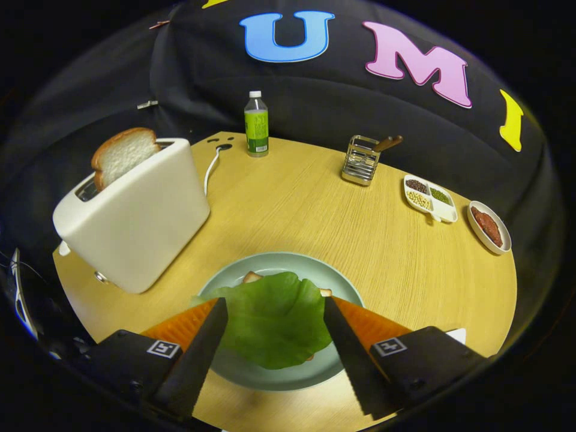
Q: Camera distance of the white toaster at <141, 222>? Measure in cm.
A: 18.7cm or so.
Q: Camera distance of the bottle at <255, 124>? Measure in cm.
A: 45.7cm or so.
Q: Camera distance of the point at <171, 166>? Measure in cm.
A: 21.0cm or so.
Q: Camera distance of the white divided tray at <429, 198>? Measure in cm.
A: 38.6cm or so.
